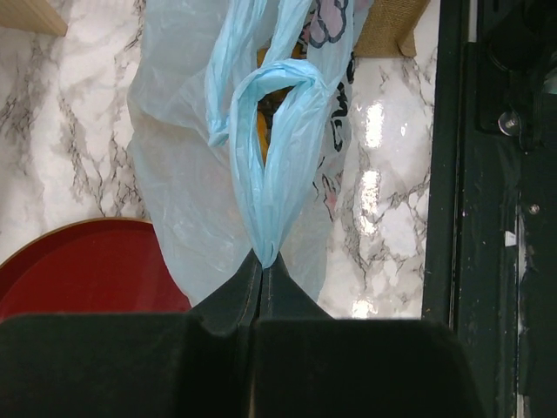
estimated depth of the spot at <44, 90> (inches) = 15.2
distance from camera to the spot at <125, 202> (inches) = 14.4
range to the spot at <439, 17> (inches) = 15.9
distance from camera to the spot at <537, 303> (inches) = 13.8
estimated depth of the spot at <439, 75> (inches) = 15.5
the spot at <4, 163> distance from viewpoint (inches) = 14.6
